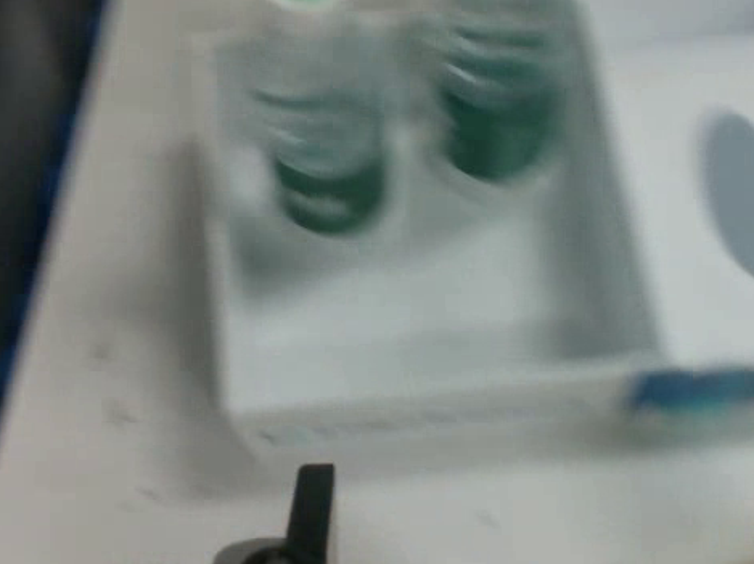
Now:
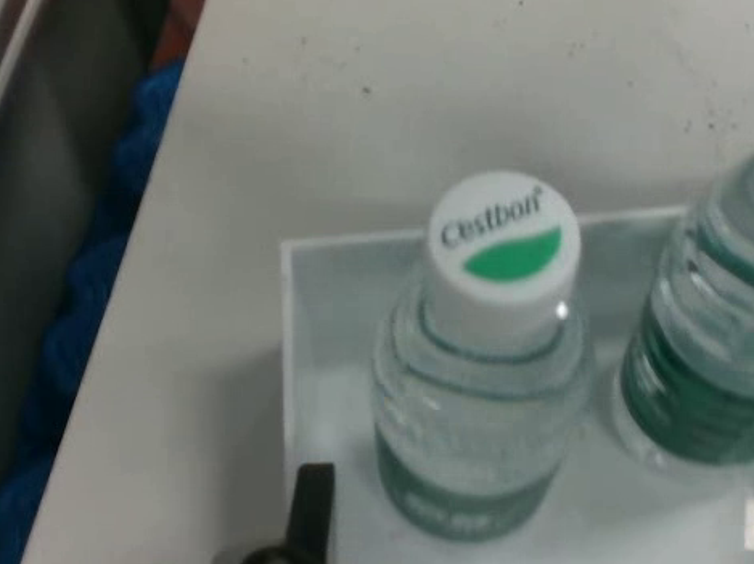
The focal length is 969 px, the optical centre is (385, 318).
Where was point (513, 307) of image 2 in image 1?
[317, 27]
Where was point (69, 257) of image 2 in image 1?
[48, 120]
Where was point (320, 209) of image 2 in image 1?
[234, 34]
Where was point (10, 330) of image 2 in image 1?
[4, 172]
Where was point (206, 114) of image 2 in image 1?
out of view
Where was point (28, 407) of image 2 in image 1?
[22, 236]
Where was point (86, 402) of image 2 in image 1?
[68, 175]
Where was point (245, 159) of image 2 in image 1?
[177, 0]
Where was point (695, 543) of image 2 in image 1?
[495, 245]
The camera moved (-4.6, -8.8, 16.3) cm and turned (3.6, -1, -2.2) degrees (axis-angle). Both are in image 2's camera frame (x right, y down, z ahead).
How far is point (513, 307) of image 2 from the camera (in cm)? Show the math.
Same point in image 1: (317, 27)
Lens distortion: small
With the camera's turn undone = (317, 27) rotated by (-3.6, 1, 2.2) degrees = (345, 90)
Shift in y = 90 - 307 = -217 px
Pixels from centre = 90 - 318 = -228 px
Depth = (focal length * move down - pixels from centre * move ahead) / shift = (969 * (-8.8) - (-228) * 16.3) / (-217) = (-8527.2 - (-3716.4)) / (-217) = -4810.8 / (-217) = 22.2 cm
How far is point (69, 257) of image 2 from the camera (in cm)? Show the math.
Same point in image 1: (48, 120)
Lens distortion: small
With the camera's turn undone = (48, 120) rotated by (-3.6, 1, 2.2) degrees = (77, 171)
Shift in y = 171 - 257 = -86 px
Pixels from centre = 171 - 318 = -147 px
Depth = (focal length * move down - pixels from centre * move ahead) / shift = (969 * (-8.8) - (-147) * 16.3) / (-86) = (-8527.2 - (-2396.1)) / (-86) = -6131.1 / (-86) = 71.3 cm
